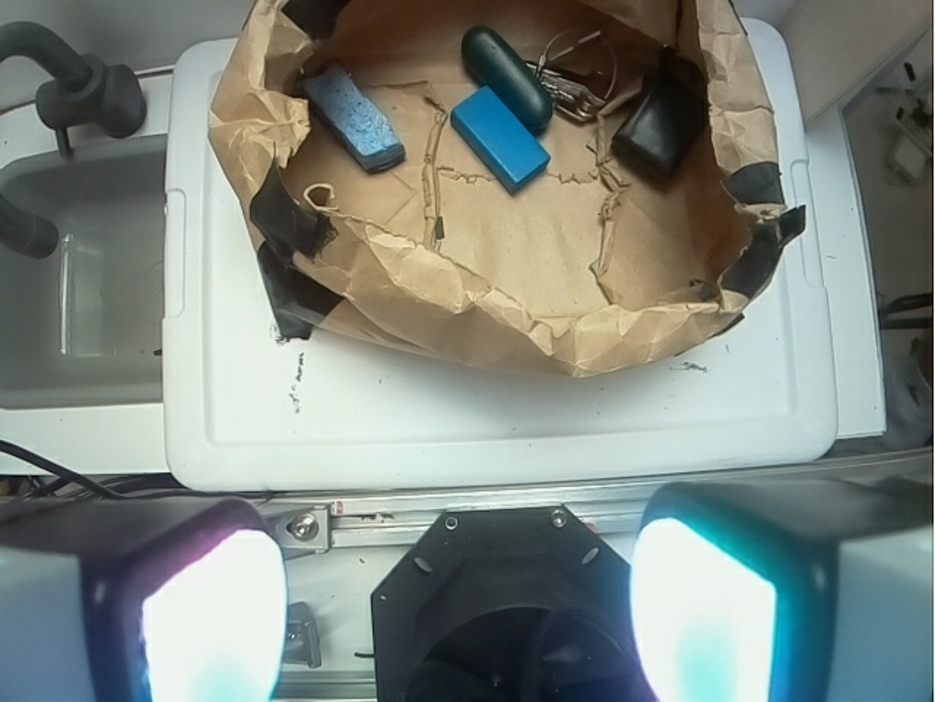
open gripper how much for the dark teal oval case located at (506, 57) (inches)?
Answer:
Approximately 1.0 in.
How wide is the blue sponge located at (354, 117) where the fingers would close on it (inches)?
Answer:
About 1.1 in.
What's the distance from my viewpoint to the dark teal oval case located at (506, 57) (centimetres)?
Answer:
27.8 cm from the camera.
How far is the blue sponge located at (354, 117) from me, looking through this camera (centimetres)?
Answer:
About 27.7 cm.
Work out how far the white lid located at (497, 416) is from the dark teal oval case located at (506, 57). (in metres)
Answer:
Approximately 0.213 m.
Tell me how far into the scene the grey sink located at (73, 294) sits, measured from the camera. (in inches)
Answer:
That's 12.5 in.
